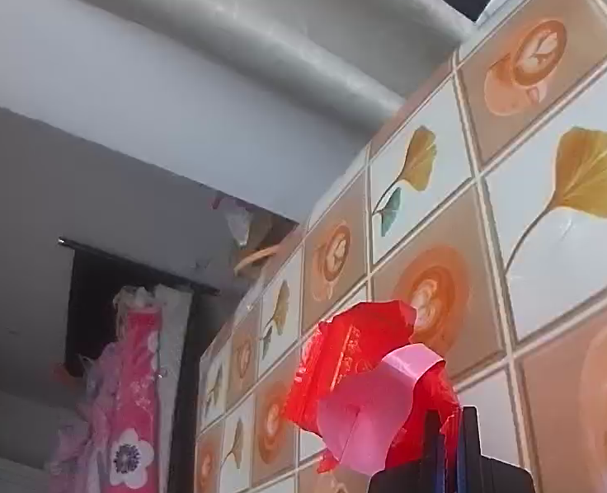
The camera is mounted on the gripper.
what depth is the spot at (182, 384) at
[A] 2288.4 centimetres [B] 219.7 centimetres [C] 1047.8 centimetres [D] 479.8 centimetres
B

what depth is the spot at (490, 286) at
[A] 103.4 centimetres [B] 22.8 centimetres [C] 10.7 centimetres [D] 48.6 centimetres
B

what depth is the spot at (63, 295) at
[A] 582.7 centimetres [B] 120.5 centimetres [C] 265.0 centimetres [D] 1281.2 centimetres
C

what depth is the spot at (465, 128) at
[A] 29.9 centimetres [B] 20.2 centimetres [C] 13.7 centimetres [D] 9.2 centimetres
A

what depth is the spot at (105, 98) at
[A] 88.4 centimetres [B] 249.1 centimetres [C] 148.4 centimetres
A

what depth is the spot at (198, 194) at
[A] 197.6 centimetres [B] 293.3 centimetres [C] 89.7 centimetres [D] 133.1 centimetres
A

